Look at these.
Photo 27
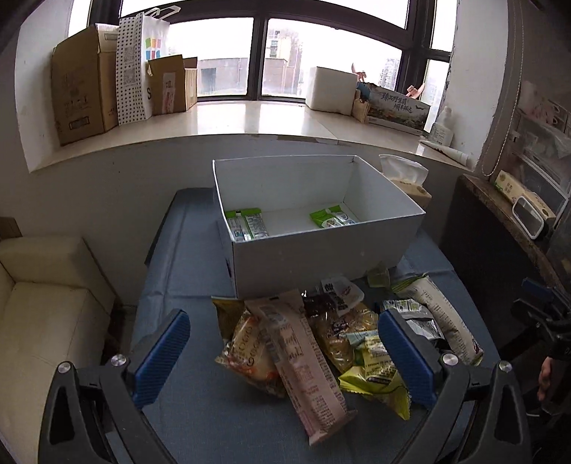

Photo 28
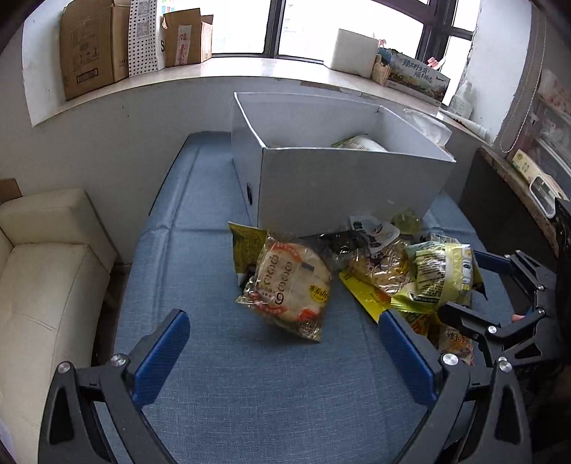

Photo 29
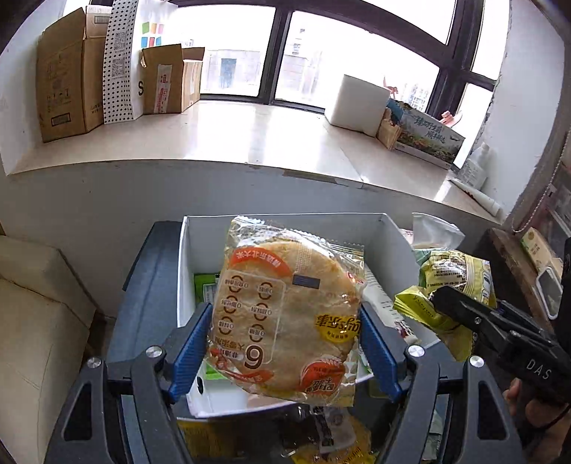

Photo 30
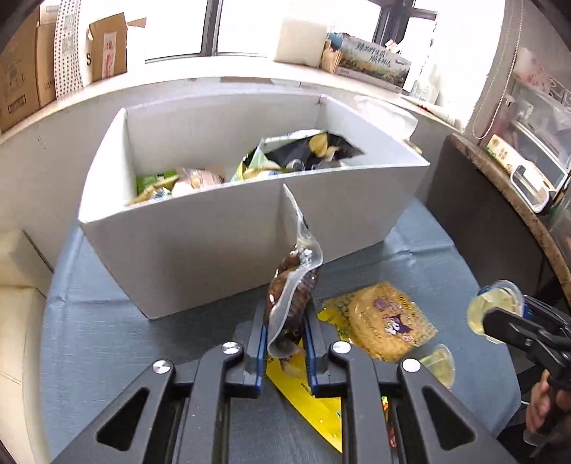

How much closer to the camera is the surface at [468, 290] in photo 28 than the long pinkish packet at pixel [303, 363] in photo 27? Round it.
2 inches
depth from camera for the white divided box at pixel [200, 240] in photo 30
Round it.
Approx. 5 inches
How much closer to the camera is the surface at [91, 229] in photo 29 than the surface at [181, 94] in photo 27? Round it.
9 inches
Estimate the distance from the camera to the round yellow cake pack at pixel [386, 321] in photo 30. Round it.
Approx. 7 inches
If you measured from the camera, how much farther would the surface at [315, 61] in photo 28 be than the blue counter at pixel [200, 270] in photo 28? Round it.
Approx. 22 inches
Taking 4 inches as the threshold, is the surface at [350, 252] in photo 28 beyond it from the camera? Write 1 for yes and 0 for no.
1
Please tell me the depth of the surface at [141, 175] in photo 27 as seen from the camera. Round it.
Approx. 18 inches
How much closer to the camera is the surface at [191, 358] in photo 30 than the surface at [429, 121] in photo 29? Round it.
16 inches
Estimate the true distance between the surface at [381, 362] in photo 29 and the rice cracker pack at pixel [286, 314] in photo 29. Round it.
Approx. 2 inches
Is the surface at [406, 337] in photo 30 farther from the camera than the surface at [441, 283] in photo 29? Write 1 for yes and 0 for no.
1
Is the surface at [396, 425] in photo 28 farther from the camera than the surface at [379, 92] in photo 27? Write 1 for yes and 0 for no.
0
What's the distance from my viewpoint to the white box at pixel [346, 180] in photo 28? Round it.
Approx. 9 inches
